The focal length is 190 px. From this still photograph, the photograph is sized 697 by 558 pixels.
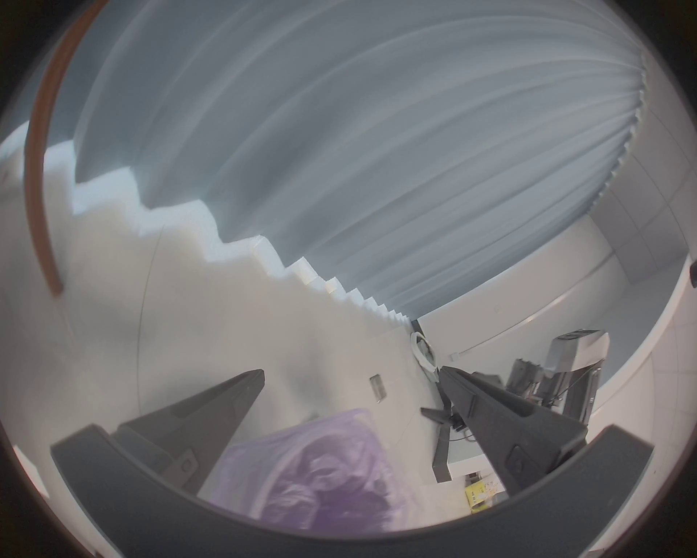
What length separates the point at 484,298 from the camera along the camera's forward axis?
5.896 feet

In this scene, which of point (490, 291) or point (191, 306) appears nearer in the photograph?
point (191, 306)

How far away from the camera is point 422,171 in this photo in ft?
1.420

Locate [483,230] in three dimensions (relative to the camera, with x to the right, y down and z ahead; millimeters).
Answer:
(701, -254, 836)

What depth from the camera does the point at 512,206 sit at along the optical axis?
711 millimetres

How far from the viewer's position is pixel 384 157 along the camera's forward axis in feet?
1.438

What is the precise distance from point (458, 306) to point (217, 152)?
7.516ft

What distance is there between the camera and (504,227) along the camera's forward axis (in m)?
0.858

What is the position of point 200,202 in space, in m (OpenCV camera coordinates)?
(-0.380, -0.197, 0.386)

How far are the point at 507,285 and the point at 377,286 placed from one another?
1699 mm

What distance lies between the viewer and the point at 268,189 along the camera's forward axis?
1.147 ft

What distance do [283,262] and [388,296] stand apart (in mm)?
798

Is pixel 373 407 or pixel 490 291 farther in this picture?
pixel 490 291

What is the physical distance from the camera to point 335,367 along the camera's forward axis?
622 mm

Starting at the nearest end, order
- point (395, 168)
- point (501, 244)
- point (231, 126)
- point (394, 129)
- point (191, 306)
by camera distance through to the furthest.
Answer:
point (231, 126)
point (191, 306)
point (394, 129)
point (395, 168)
point (501, 244)

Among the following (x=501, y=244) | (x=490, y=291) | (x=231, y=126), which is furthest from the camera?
(x=490, y=291)

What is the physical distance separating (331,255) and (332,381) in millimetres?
449

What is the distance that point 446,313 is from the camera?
6.509 feet

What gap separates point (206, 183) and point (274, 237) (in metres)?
0.260

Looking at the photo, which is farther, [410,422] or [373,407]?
[410,422]

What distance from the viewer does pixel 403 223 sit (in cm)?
63.7

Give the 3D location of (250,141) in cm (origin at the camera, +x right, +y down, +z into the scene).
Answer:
(-21.0, -29.4, 31.6)

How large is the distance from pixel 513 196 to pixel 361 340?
99.6cm
